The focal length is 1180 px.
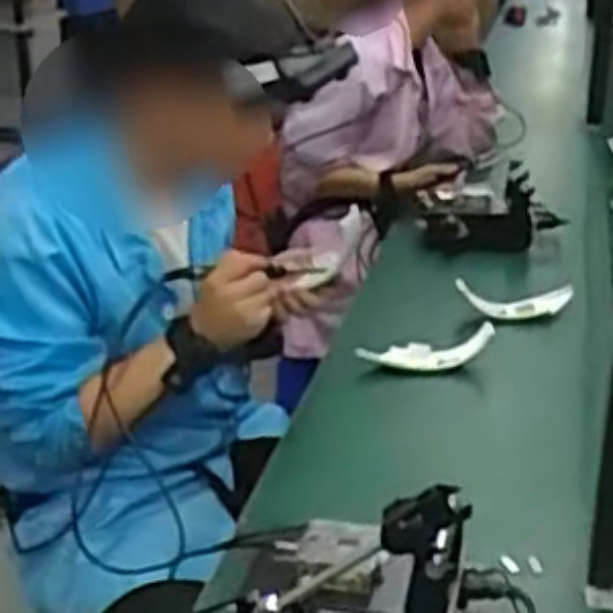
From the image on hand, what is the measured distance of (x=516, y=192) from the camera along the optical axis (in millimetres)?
2053

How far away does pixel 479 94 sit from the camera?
259.1 centimetres

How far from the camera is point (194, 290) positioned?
1404mm

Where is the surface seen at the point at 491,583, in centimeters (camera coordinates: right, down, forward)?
(15.9, 23.8, 99.4)

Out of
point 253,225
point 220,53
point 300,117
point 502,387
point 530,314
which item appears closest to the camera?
point 220,53

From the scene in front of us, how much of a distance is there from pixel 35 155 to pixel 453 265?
71.3cm

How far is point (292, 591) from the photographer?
37.17 inches

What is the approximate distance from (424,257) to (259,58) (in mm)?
770

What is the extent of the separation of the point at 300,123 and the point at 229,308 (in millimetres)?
982

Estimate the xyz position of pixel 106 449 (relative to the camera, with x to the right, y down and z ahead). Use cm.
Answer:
(-23.8, 17.1, 143.6)

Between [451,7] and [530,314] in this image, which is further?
[451,7]

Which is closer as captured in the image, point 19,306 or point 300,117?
point 19,306

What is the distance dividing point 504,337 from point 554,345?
0.081m

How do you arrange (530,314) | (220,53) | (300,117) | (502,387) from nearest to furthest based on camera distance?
(220,53) < (502,387) < (530,314) < (300,117)

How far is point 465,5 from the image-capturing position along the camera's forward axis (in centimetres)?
244.8

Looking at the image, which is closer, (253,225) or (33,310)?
(33,310)

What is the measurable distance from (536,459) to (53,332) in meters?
0.606

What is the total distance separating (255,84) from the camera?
135.0cm

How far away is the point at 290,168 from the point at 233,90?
1052mm

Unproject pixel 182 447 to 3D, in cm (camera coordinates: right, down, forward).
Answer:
(-15.6, 17.8, 150.5)

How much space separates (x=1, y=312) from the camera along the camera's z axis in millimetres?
1406

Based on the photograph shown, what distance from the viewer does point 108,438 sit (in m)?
1.417

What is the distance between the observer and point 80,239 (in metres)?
1.414
